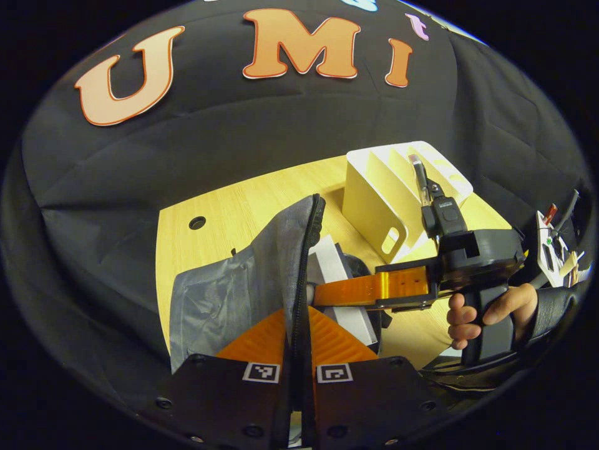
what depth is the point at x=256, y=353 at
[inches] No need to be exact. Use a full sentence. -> Measured from the camera, the point at x=256, y=353 is 3in away.
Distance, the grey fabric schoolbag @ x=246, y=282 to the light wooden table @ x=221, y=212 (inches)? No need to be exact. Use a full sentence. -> The actual distance between the grey fabric schoolbag @ x=246, y=282 and the light wooden table @ x=221, y=212 is close to 11in.
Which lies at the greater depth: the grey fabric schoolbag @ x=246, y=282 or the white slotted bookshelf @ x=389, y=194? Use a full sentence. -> Between the white slotted bookshelf @ x=389, y=194 and the grey fabric schoolbag @ x=246, y=282, the one that lies farther from the camera is the white slotted bookshelf.
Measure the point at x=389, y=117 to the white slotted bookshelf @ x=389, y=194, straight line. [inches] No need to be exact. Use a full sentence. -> The point at x=389, y=117 and the white slotted bookshelf @ x=389, y=194 are 18in apart.
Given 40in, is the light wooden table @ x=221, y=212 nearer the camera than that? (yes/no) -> yes
